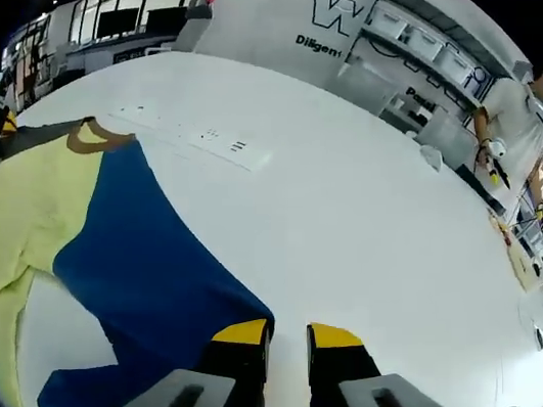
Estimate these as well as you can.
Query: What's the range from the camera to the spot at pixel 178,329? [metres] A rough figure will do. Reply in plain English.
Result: Measured from the camera, the spot at pixel 178,329 is 0.10 metres away.
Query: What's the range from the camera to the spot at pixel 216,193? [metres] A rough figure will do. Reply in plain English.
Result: Measured from the camera, the spot at pixel 216,193 is 0.20 metres away.
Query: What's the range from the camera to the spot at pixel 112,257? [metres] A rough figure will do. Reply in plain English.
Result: Measured from the camera, the spot at pixel 112,257 is 0.12 metres away.
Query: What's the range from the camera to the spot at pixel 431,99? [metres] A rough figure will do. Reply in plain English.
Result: Measured from the camera, the spot at pixel 431,99 is 1.67 metres away.
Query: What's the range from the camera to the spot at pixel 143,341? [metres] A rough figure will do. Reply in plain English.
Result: Measured from the camera, the spot at pixel 143,341 is 0.09 metres away.
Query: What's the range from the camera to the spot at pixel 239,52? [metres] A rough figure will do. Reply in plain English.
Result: Measured from the camera, the spot at pixel 239,52 is 2.03 metres away.
